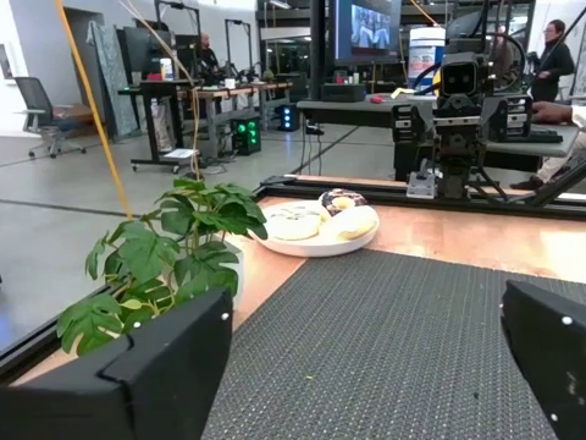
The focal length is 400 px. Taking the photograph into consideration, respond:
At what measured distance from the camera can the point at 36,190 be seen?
158.31 inches

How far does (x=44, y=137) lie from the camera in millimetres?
5718

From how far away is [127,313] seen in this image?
1.079 feet

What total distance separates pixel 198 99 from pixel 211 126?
0.33 meters

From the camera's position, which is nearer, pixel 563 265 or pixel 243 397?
pixel 243 397

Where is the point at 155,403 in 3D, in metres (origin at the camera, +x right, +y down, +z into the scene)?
(-0.023, 0.031, 0.069)

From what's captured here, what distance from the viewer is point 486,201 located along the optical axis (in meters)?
0.69

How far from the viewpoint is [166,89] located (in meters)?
4.24

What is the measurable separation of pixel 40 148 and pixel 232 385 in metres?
6.37

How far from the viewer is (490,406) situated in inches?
11.29

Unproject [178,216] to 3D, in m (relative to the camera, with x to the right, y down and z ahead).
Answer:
(-0.104, -0.003, 0.376)

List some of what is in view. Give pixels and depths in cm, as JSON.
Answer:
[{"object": "table", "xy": [581, 242], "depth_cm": 55.6}]

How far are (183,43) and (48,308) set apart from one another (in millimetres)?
3503

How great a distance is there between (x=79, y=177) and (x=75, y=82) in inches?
92.96

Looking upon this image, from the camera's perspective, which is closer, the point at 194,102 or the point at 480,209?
the point at 480,209

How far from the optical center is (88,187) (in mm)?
4071

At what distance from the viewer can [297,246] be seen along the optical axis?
542mm

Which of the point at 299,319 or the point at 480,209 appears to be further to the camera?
the point at 480,209
